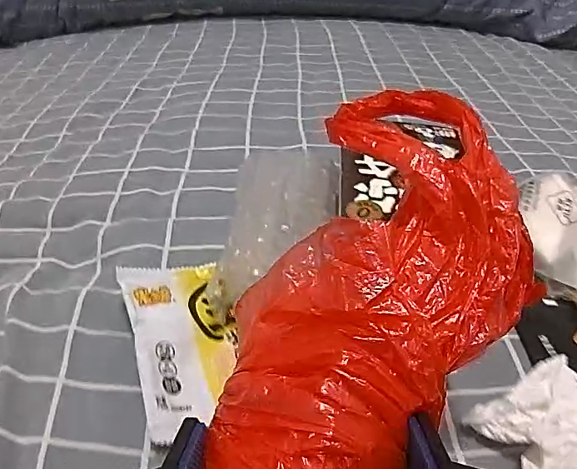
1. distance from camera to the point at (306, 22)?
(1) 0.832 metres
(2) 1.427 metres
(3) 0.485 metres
1
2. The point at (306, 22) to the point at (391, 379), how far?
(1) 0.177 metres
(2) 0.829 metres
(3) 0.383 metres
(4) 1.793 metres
2
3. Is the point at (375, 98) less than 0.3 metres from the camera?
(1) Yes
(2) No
1
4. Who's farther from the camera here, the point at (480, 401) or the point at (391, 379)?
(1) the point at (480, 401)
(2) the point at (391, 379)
1
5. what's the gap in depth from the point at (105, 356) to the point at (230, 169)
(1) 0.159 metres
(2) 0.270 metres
1
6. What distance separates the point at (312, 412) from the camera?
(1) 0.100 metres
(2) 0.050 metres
1
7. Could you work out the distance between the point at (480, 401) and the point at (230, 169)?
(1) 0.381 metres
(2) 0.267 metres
2
